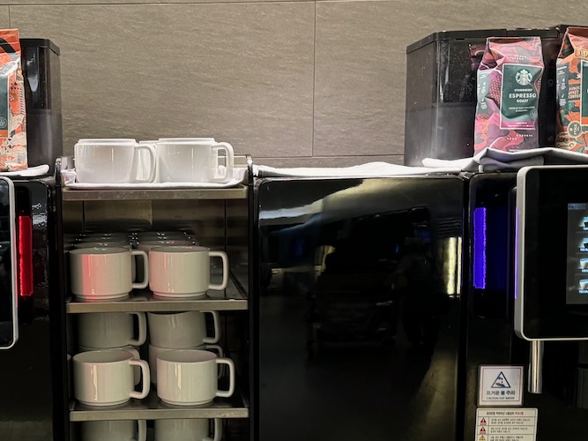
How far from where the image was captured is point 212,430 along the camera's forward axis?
56.7 inches

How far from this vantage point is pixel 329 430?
1305 millimetres

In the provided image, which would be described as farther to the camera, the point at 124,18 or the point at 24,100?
the point at 124,18

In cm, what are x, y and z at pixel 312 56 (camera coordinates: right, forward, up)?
(3, 186, 35)

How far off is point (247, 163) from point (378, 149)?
0.50 meters

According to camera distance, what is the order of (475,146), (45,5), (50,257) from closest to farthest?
(50,257)
(475,146)
(45,5)

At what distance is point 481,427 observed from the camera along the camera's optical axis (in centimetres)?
134

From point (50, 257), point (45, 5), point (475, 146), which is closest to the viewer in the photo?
point (50, 257)

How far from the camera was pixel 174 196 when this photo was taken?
1.24 meters

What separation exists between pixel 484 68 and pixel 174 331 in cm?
68

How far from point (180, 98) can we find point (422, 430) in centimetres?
89

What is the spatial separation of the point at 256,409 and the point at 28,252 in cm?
42

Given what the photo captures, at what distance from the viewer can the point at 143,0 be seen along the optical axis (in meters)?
1.80

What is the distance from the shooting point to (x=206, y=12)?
182cm

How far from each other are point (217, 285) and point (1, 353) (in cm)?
35

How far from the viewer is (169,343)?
136 cm

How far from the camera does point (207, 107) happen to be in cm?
183

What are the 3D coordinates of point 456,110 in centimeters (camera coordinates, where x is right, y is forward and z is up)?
(27, 154, 19)

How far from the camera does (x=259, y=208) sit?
1.25 metres

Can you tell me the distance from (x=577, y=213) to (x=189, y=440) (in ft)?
2.33

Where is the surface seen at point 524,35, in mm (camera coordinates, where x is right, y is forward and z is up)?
(380, 1523, 307)

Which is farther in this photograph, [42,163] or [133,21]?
[133,21]
